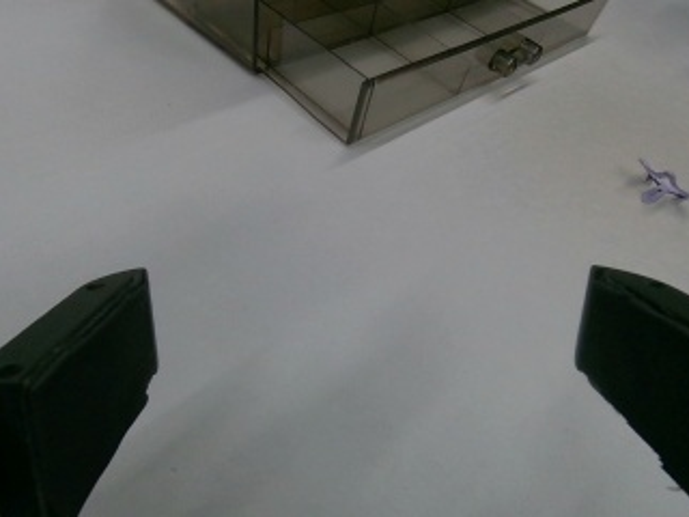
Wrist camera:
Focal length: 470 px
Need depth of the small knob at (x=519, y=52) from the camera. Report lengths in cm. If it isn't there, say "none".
Close to 25.0 centimetres.
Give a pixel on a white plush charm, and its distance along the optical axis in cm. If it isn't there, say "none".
none
